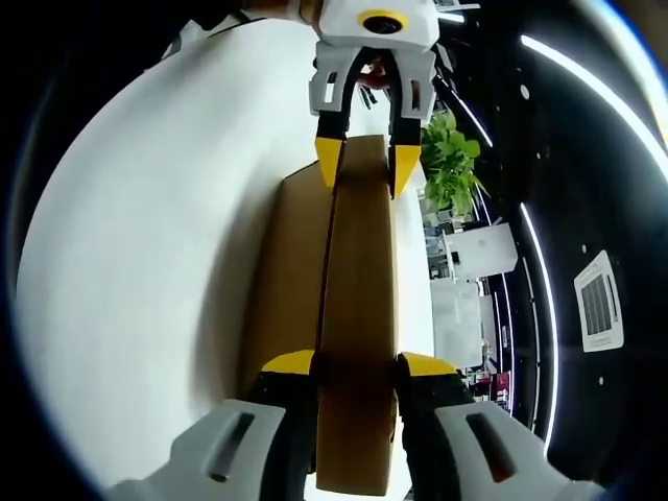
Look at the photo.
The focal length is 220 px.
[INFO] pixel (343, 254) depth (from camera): 0.144 meters.
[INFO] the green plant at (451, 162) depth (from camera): 0.585 meters.
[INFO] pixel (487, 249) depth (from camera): 4.879 meters.
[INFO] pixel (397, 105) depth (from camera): 0.148 meters.
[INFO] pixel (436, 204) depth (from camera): 0.692 meters.
